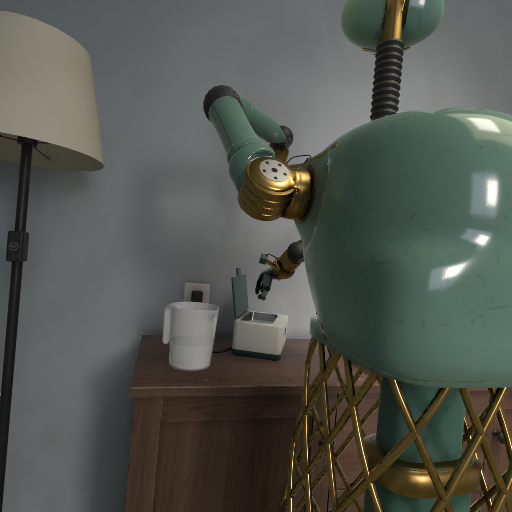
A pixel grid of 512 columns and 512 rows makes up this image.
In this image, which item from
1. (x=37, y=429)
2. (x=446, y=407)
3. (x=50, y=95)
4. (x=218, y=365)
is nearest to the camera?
(x=446, y=407)

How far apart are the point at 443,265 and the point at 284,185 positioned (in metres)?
0.254

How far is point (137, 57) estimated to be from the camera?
1081 mm

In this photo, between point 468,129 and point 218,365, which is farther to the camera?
point 218,365

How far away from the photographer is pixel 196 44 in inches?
44.31

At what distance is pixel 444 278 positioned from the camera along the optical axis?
327mm

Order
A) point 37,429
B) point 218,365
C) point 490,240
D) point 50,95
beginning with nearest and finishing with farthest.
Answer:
point 490,240, point 50,95, point 218,365, point 37,429

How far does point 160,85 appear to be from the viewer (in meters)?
1.101

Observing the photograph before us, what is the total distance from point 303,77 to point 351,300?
3.522 ft

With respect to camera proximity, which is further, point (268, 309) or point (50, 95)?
point (268, 309)

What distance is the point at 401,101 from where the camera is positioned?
132.6 centimetres

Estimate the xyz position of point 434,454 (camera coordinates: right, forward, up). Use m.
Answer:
(0.212, 0.414, -0.236)

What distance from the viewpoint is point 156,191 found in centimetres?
110.8

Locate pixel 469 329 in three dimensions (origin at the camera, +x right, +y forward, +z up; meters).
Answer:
(0.203, 0.331, -0.070)

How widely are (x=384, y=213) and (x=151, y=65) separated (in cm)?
102.1

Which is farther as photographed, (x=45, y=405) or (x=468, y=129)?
(x=45, y=405)

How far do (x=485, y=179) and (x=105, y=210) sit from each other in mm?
1008

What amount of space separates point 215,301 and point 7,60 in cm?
80.3

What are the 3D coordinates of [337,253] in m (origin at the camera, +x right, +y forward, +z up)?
(0.099, 0.420, 0.003)

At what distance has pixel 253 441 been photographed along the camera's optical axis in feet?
2.570

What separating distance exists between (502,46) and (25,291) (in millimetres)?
2002

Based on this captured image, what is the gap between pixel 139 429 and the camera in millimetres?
711

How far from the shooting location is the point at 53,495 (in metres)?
1.059
